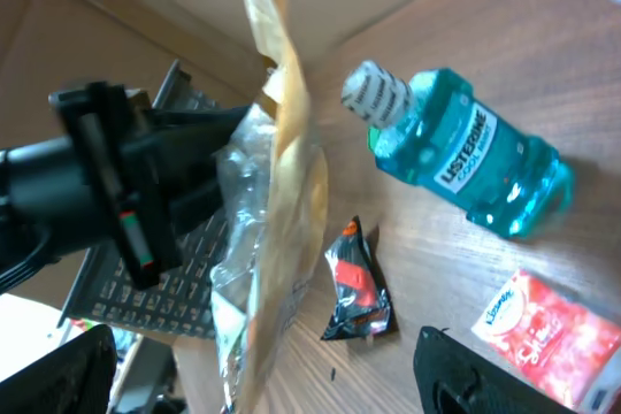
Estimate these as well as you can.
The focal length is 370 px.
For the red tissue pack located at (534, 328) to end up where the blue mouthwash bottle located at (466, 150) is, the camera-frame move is 0.03 metres left, 0.11 metres up and 0.03 metres forward.
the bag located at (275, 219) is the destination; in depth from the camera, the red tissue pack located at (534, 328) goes closer
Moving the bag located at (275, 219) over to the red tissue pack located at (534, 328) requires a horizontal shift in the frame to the right.
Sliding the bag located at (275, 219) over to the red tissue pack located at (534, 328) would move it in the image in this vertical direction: down.
